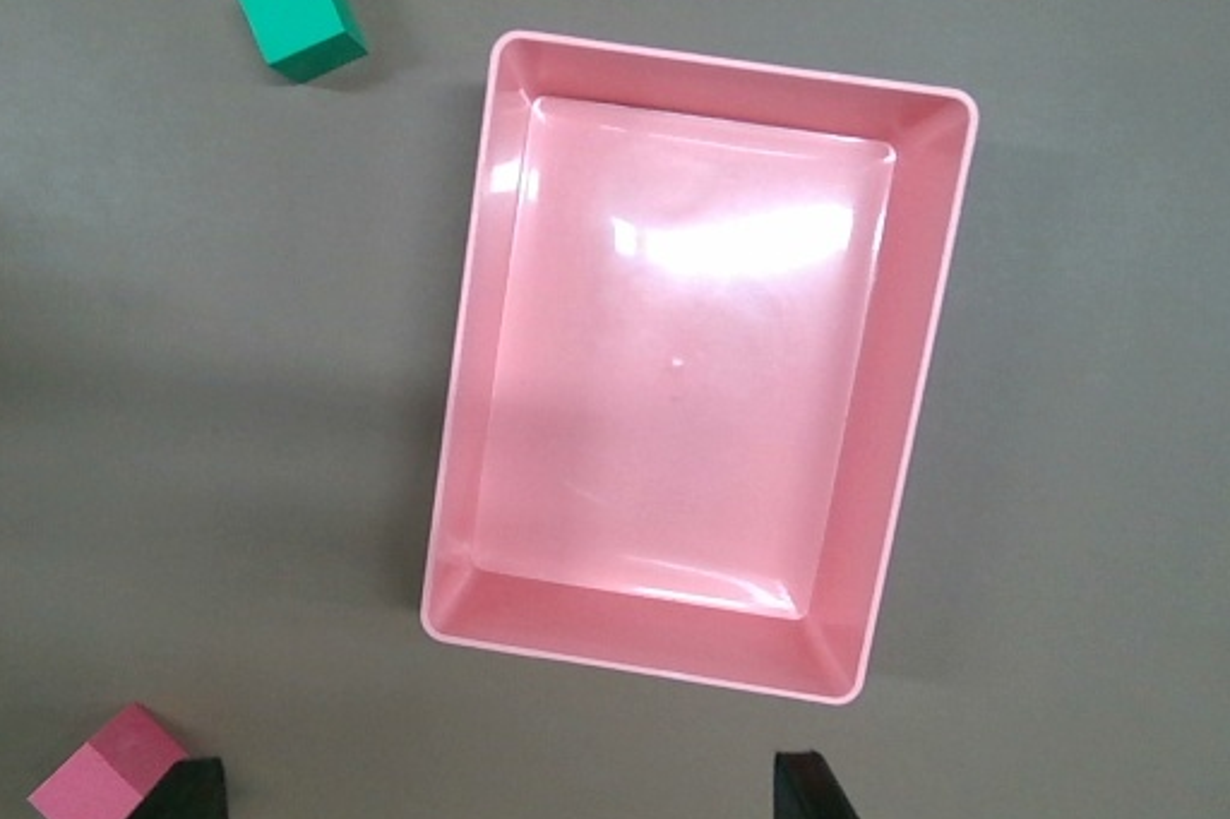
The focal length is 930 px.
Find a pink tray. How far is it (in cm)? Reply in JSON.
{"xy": [709, 246], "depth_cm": 56.2}
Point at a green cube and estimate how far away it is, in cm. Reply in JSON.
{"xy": [294, 3], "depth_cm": 50.9}
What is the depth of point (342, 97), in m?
0.564
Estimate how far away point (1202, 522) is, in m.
0.568
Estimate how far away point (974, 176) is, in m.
0.547
